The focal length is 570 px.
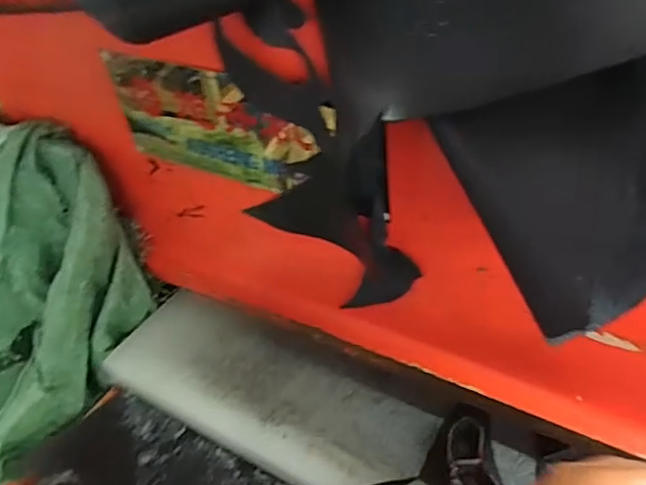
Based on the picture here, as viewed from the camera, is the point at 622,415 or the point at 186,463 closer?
the point at 622,415

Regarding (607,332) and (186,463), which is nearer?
(607,332)

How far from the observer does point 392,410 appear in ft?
1.846

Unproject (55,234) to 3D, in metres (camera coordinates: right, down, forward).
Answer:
(-0.297, -0.008, 0.656)

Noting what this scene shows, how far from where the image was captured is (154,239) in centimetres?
66.2

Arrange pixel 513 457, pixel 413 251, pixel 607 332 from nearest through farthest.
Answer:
pixel 607 332
pixel 413 251
pixel 513 457

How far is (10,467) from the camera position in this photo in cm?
63.3

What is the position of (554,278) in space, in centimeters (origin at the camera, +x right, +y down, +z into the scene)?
(11.3, 1.8, 27.4)

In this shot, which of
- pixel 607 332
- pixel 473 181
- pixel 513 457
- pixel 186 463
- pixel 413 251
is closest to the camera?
pixel 473 181

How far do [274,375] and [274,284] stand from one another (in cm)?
10.1

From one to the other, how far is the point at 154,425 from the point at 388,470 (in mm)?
261

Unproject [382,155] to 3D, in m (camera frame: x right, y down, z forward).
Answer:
(0.043, -0.061, 0.406)

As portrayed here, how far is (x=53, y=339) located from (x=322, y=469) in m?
0.304

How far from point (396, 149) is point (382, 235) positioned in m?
0.077

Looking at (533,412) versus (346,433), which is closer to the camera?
(533,412)

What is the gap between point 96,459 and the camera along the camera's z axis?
0.582 metres

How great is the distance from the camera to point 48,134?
612 mm

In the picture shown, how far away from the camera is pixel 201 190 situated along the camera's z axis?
570 millimetres

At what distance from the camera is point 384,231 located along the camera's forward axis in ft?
1.487

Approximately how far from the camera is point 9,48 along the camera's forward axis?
600 millimetres

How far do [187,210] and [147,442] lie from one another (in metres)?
0.246

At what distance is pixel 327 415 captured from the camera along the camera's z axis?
21.98 inches

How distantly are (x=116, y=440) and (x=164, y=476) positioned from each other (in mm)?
73
